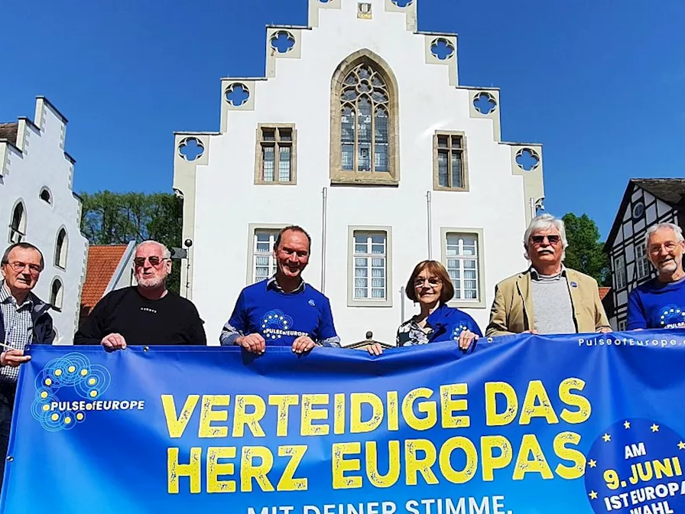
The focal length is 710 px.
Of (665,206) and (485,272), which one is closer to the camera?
(485,272)

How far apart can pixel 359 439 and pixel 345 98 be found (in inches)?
603

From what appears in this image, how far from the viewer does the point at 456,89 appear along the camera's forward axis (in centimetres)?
1822

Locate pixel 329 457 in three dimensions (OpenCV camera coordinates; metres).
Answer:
(-0.07, 1.09, 3.89)

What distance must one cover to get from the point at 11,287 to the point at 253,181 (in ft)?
43.0

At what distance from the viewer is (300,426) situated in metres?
3.96

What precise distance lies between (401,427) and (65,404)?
187cm

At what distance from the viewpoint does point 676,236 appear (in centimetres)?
423

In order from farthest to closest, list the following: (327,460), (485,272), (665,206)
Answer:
1. (665,206)
2. (485,272)
3. (327,460)

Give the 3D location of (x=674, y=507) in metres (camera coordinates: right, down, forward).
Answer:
(1.79, 1.35, 3.75)

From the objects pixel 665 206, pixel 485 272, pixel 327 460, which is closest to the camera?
pixel 327 460

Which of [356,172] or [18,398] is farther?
[356,172]

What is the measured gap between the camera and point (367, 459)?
388 centimetres

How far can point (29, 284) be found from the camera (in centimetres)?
439

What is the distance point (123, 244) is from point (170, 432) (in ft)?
126

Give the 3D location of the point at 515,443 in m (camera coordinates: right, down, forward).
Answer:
(0.96, 1.03, 3.90)

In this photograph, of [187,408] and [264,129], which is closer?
[187,408]

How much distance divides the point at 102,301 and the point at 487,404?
2.49 m

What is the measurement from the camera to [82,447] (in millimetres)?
3949

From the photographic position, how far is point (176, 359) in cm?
411

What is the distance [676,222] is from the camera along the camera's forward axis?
2208 cm

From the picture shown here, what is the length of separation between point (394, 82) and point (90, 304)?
60.4ft

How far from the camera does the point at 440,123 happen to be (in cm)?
1798
